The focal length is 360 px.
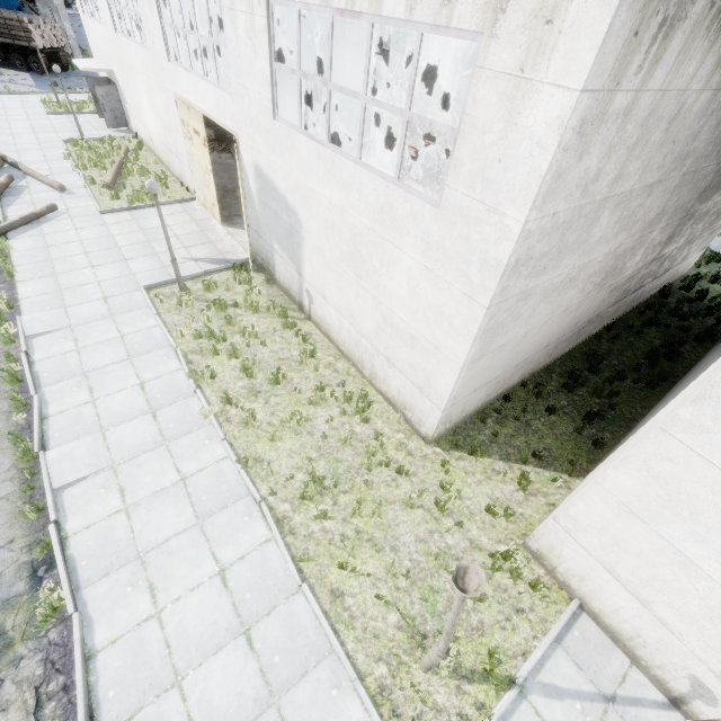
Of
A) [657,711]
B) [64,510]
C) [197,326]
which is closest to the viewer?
[657,711]

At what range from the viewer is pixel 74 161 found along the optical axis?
55.7ft

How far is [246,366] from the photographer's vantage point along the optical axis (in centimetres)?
931

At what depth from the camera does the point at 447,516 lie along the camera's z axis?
7.24 m

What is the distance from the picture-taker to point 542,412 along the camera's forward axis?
9438 mm

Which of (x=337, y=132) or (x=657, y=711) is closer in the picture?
(x=657, y=711)

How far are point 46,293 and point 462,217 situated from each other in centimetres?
1218

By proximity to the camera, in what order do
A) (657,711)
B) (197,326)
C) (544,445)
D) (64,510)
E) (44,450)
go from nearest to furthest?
(657,711), (64,510), (44,450), (544,445), (197,326)

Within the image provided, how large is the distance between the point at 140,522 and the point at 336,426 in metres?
4.18

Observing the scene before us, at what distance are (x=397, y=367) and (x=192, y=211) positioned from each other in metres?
12.8

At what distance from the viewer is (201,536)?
6.52m

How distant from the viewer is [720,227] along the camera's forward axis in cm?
1414

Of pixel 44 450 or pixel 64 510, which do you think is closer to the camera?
pixel 64 510

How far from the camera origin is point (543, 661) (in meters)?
5.73

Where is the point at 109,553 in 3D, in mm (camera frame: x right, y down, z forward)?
(-4297, 3312, 6180)

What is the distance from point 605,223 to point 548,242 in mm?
1907

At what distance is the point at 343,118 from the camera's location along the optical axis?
92.5ft

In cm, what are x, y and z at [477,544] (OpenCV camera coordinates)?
(223, 353, 691)

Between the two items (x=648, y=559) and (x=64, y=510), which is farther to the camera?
(x=64, y=510)

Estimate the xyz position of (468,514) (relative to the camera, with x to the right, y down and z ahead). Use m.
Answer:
(2.18, 3.12, 7.31)

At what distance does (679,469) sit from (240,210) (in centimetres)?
1673

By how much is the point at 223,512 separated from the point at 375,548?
2.95m

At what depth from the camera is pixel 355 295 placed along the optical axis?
335 inches
